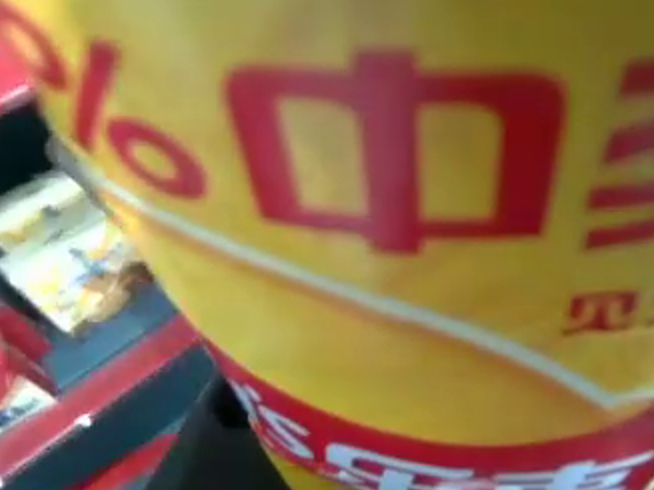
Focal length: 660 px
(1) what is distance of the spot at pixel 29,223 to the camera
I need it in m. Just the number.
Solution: 0.732
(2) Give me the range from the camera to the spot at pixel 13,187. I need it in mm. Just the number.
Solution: 784
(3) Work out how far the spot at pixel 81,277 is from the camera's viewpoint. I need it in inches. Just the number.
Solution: 28.7
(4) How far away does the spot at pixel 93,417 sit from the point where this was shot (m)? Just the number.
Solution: 0.797
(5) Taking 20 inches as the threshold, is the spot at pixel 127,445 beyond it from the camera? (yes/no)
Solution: Yes
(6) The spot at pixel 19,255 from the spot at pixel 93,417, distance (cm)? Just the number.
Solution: 20.6
